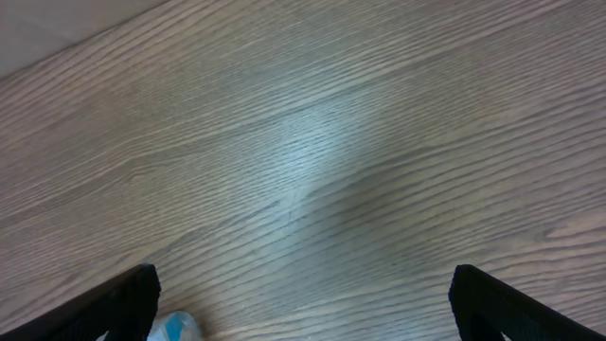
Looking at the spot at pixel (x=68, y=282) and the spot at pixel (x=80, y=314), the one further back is the spot at pixel (x=68, y=282).
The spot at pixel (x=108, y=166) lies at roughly 36 cm from the camera.
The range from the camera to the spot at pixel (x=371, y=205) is 32 cm.
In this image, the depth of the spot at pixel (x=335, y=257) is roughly 33 cm.
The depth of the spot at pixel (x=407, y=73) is 32 cm.
